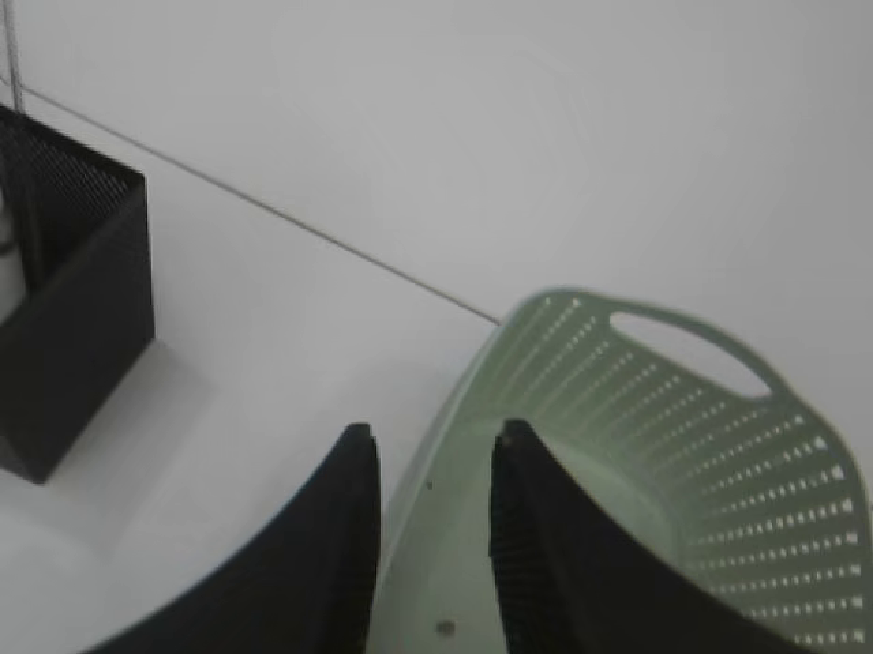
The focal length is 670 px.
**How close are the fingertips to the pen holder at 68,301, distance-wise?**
Approximately 0.122 m.

